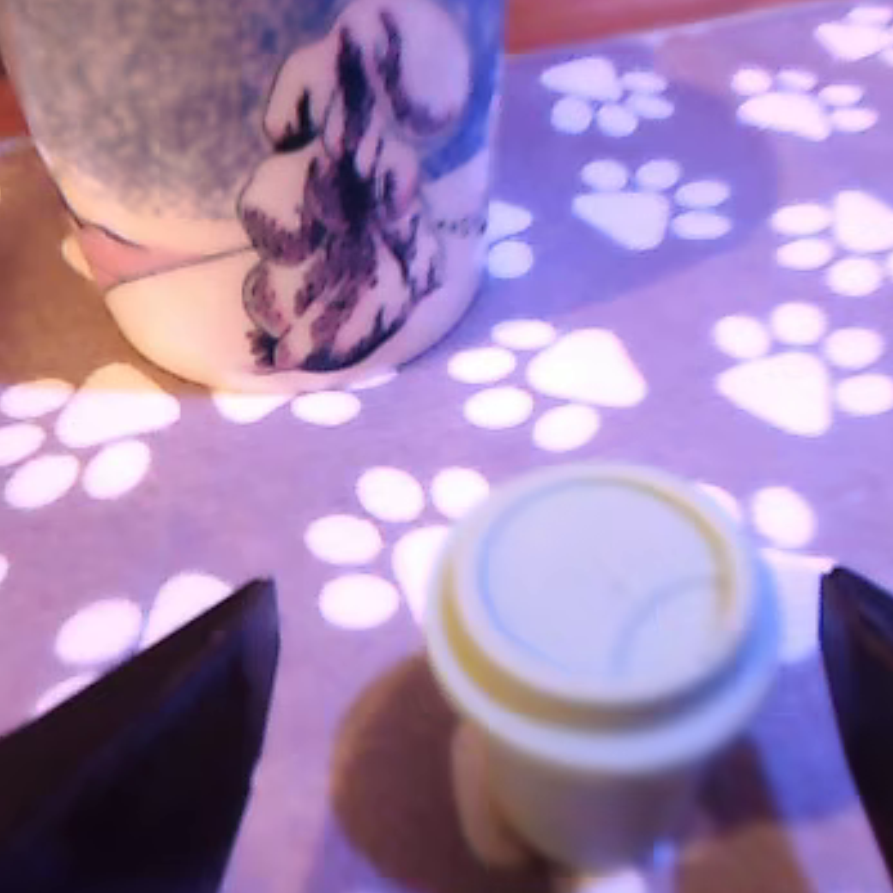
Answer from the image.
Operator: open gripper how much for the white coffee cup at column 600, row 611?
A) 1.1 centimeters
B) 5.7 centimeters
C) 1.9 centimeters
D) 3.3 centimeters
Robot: D
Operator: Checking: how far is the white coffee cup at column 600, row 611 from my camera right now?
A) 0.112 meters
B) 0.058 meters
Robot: A
